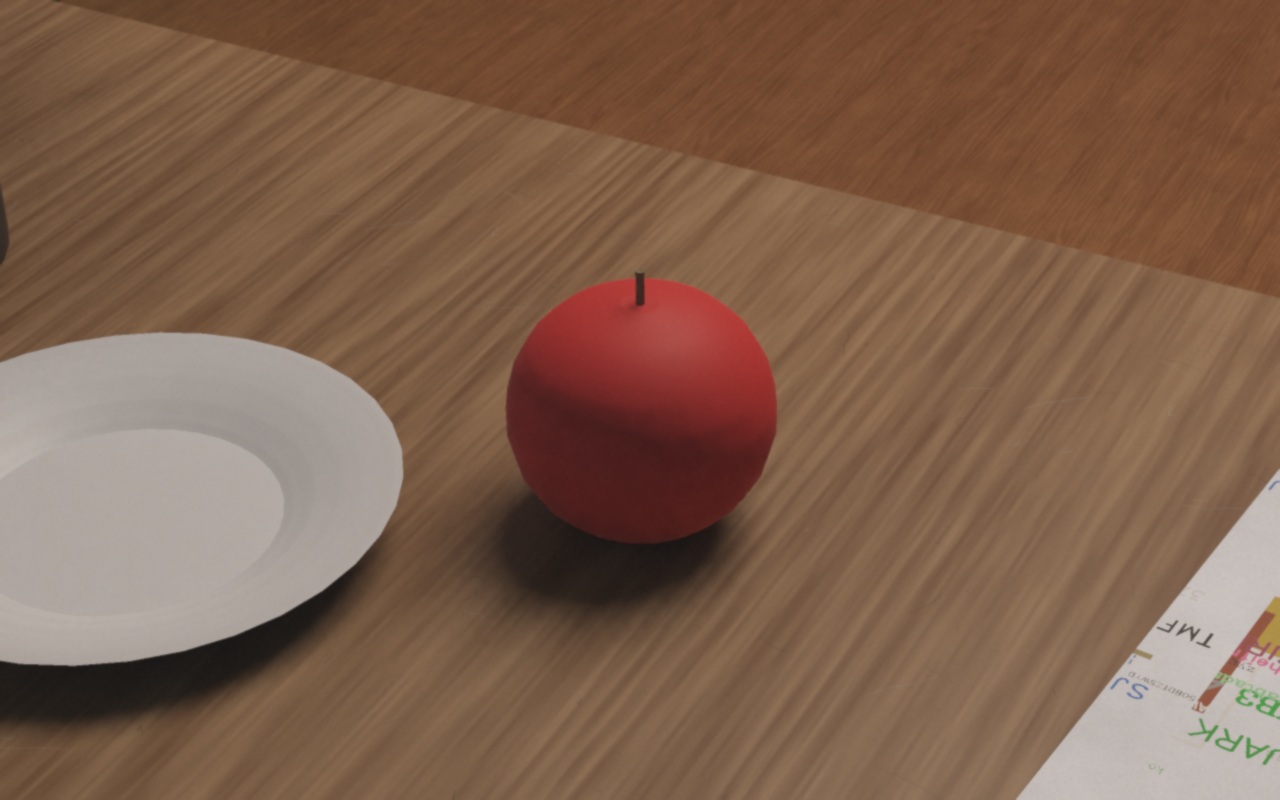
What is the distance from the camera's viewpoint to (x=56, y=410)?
0.719 metres

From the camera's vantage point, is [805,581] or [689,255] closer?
[805,581]

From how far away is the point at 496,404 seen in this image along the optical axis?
0.736 metres

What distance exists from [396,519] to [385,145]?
22.6cm

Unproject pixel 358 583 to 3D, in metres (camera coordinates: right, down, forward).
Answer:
(-0.077, 0.050, 0.665)

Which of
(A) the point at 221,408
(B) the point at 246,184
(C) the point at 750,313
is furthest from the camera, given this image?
(B) the point at 246,184

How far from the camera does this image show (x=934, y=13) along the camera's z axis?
277.5 centimetres

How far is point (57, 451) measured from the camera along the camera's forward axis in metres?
0.711

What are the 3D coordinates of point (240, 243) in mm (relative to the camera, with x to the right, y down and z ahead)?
(-134, -52, 818)

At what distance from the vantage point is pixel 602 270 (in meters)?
0.801

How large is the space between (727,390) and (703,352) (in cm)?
1.2

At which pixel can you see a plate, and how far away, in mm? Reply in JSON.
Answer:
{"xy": [178, 492], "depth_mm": 694}

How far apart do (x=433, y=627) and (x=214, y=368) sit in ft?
0.426

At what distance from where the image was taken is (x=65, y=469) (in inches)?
27.70

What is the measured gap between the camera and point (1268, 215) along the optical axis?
2384 millimetres

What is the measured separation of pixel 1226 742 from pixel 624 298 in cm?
19.4

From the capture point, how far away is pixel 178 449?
2.334 ft

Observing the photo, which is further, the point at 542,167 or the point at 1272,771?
the point at 542,167
